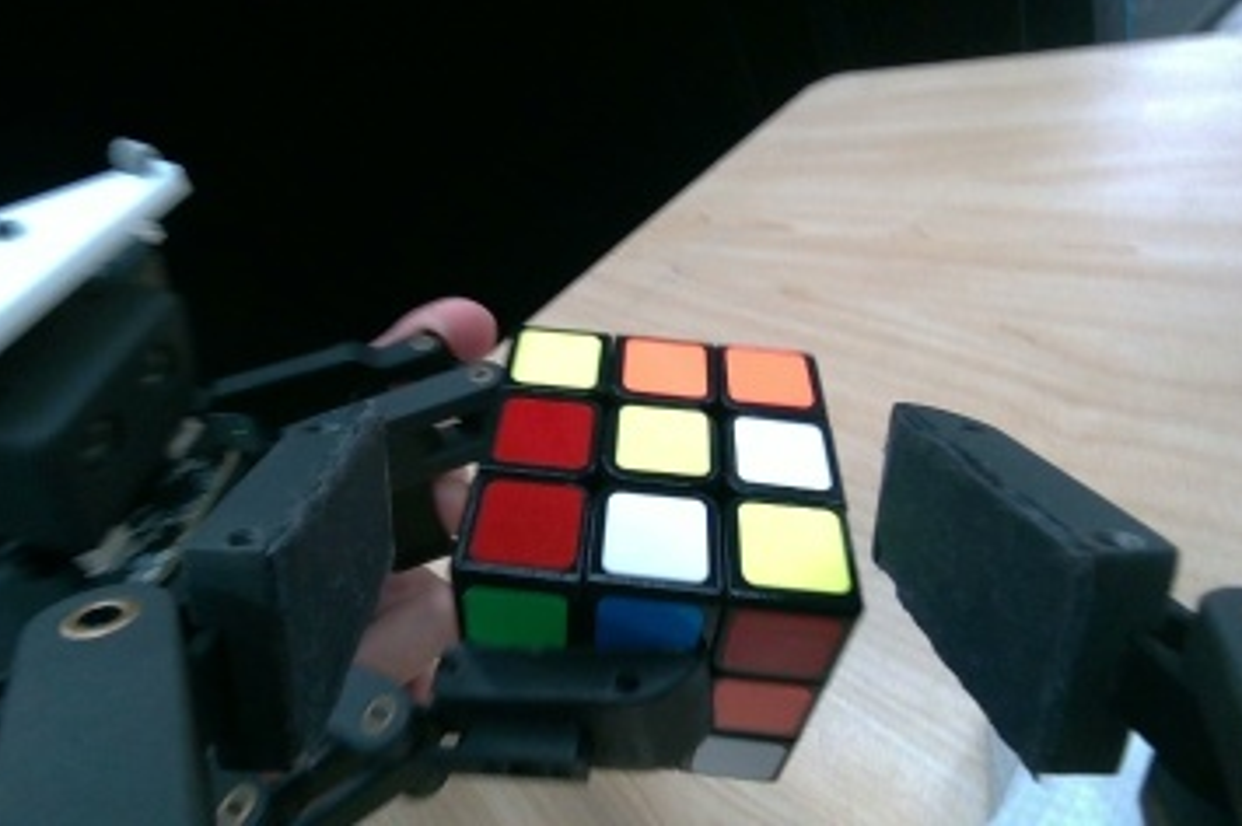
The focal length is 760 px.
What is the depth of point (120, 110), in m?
0.84
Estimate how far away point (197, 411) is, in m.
0.16
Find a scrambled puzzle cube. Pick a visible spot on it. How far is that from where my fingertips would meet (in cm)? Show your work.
Where the fingertips would meet: pixel (631, 450), depth ≈ 11.2 cm
Scrambled puzzle cube: pixel (659, 540), depth ≈ 10.3 cm
Ahead = object depth - fingertip depth = 10.3 - 11.2 = -0.9 cm
Right of the fingertips ≈ 0.3 cm
Down from the fingertips ≈ 1.2 cm
Straight-line distance = √(ahead² + right² + down²) = √((-0.9)² + 0.3² + 1.2²) = 1.5 cm
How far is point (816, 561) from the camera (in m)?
0.10
